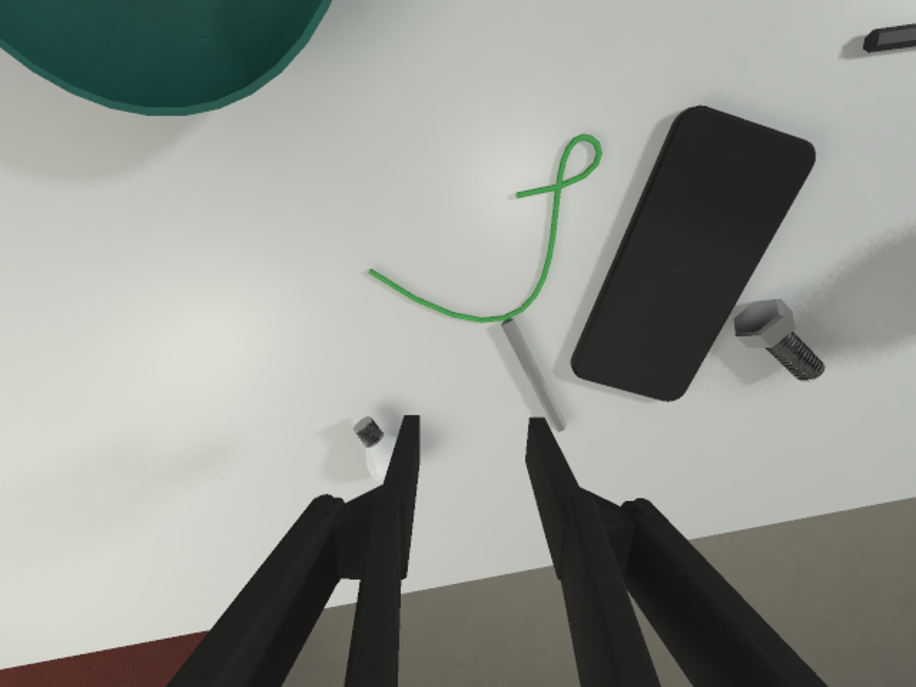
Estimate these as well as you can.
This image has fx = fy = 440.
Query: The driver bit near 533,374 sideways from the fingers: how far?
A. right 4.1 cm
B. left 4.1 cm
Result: A.
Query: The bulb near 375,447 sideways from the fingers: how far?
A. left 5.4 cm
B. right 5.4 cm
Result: A.
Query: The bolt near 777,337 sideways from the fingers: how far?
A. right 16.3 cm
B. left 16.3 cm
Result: A.
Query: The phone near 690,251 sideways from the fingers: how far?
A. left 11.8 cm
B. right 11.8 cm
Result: B.
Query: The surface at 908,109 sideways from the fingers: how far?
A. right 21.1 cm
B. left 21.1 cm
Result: A.
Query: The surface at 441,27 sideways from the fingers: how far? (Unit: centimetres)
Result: Left 1.2 cm
